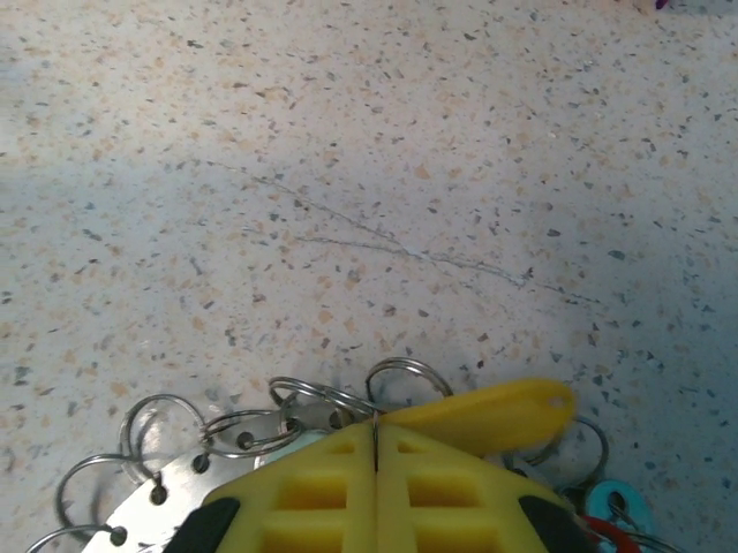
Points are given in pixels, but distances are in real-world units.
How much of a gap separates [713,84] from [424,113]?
0.098m

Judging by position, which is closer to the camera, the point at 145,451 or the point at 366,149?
the point at 145,451

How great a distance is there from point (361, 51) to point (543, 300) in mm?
105

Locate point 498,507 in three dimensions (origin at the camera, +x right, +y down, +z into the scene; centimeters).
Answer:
(1.7, 3.1, 6.1)

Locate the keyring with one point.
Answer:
(162, 494)

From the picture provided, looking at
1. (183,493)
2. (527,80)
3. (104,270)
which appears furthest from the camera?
(527,80)

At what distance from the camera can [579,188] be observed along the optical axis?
0.450 feet

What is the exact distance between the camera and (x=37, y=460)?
4.43 inches

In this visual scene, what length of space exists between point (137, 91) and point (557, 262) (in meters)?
0.148

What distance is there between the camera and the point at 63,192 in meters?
0.139

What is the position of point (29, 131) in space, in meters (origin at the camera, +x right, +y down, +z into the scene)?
(-0.113, -0.049, 0.148)

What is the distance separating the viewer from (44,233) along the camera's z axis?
0.442 ft

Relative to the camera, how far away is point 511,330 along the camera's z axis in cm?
12.3

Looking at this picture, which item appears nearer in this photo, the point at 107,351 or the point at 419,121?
the point at 107,351

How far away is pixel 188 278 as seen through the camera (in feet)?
0.423

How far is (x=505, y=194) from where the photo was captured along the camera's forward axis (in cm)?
13.7

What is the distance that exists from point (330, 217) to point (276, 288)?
27mm

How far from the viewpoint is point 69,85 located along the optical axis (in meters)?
0.154
